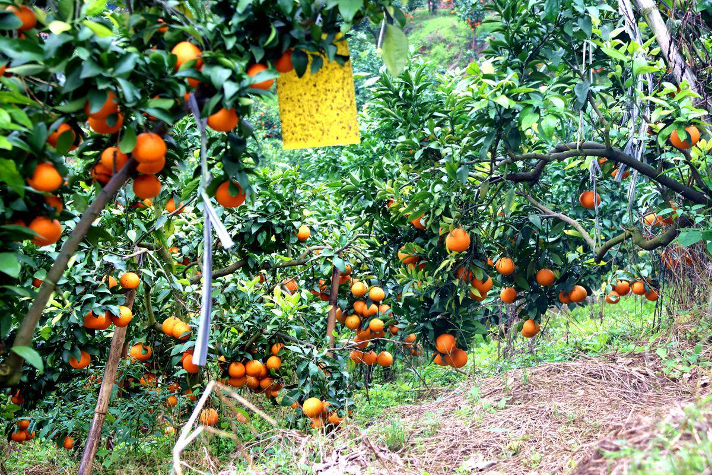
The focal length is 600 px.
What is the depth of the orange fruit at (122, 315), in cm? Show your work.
Edges: (122, 305), (122, 327)
Actual size ≈ 9.7 cm
Size in the image = 327 - 305 = 22 px
Depth = focal length * actual size / size in the image = 600 * 9.7 / 22 = 264.5 cm
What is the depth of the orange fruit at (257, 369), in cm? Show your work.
Edges: (245, 368), (266, 368)
Actual size ≈ 10.9 cm
Size in the image = 266 - 245 = 21 px
Depth = focal length * actual size / size in the image = 600 * 10.9 / 21 = 311.4 cm
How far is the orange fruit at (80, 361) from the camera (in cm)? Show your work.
Edges: (68, 360), (90, 360)
Actual size ≈ 10.8 cm
Size in the image = 90 - 68 = 22 px
Depth = focal length * actual size / size in the image = 600 * 10.8 / 22 = 294.5 cm
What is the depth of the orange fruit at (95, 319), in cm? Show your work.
Edges: (83, 320), (111, 320)
Actual size ≈ 12.3 cm
Size in the image = 111 - 83 = 28 px
Depth = focal length * actual size / size in the image = 600 * 12.3 / 28 = 263.6 cm
